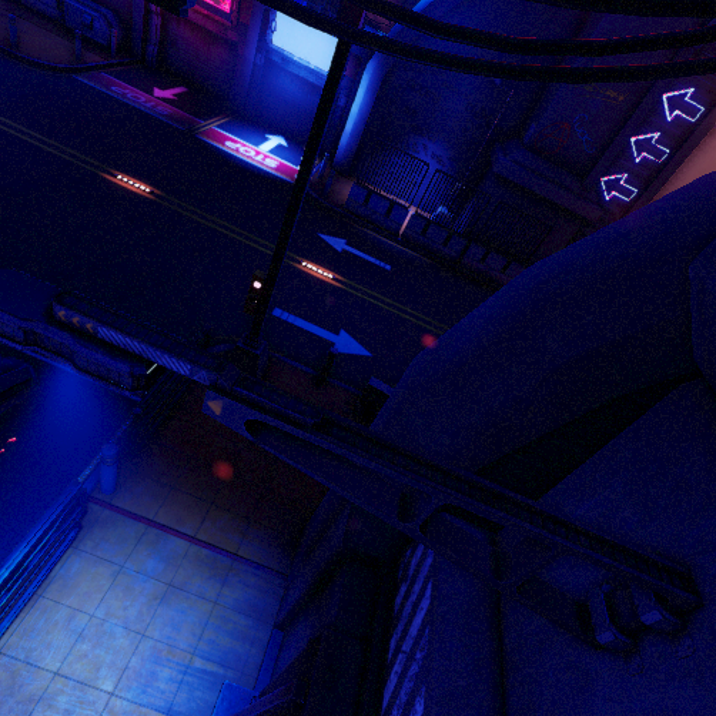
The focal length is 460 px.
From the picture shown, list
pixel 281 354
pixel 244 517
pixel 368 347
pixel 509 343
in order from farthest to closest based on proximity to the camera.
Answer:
pixel 368 347 > pixel 281 354 > pixel 244 517 > pixel 509 343

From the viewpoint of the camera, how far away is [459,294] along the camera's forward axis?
58.8 feet

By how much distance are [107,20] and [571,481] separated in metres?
27.3

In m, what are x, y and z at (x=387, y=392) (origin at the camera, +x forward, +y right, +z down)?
(9.97, 0.62, 0.80)

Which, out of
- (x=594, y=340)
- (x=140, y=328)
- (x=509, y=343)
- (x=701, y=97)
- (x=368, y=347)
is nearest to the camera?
(x=140, y=328)

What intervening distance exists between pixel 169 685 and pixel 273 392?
18.7 ft

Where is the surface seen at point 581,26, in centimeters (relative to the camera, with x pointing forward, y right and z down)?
(1803, 804, -1192)

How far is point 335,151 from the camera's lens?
23.6 meters

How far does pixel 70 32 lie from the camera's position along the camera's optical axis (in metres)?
21.6

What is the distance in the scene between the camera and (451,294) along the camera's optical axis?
17611 millimetres

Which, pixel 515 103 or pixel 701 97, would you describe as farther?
pixel 515 103

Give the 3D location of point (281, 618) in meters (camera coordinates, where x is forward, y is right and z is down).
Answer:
(6.02, -1.07, 3.64)

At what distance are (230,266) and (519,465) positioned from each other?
10.7 meters

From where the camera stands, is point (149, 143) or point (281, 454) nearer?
point (281, 454)

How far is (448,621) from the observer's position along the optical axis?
334 cm

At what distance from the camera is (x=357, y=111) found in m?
20.7

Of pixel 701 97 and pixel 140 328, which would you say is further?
pixel 701 97

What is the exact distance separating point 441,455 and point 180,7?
676 cm

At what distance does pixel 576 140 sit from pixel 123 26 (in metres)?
21.0

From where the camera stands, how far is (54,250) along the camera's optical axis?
10.8m

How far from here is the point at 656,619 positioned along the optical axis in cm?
194

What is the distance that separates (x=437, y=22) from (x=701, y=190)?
2513mm

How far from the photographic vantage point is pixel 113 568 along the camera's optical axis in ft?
19.9
